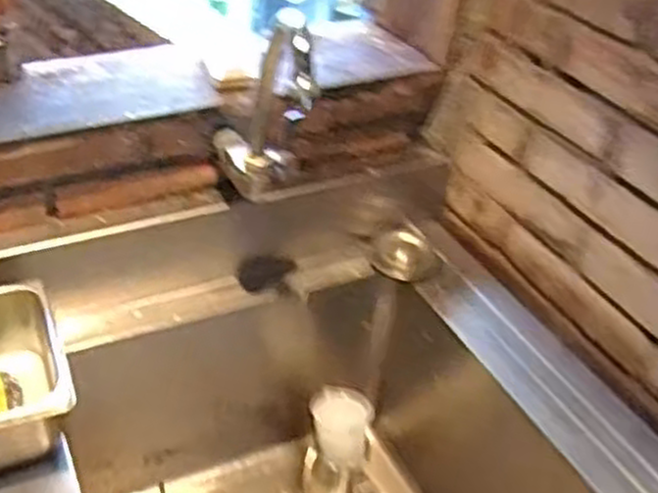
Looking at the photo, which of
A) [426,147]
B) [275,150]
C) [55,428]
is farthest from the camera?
[426,147]

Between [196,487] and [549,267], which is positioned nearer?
[549,267]

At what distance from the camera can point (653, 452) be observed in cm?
82.5

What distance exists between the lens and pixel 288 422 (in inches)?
43.45

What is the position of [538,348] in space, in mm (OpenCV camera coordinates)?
(235, 115, 920)

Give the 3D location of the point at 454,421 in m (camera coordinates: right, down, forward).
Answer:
(0.169, 0.240, 1.101)

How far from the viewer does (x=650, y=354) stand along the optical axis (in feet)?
2.651

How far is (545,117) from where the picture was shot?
2.794ft

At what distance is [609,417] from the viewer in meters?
0.858

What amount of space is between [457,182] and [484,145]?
0.238 feet

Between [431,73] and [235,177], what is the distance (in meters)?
0.264

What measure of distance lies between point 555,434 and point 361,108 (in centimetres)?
42.2

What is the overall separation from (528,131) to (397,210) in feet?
0.703

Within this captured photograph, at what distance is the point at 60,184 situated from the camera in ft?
2.641

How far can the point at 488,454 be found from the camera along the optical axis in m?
1.061

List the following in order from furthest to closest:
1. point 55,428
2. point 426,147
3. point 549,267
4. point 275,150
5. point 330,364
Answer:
point 330,364 → point 426,147 → point 549,267 → point 275,150 → point 55,428

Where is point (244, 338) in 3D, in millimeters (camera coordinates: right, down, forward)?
(-111, 120, 1024)

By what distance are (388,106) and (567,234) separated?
254 millimetres

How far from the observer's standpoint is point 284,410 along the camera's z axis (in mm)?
1099

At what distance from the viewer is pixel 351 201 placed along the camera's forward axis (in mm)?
1025

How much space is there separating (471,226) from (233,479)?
17.96 inches

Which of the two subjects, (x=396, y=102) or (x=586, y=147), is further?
(x=396, y=102)

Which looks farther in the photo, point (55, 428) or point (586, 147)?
point (586, 147)
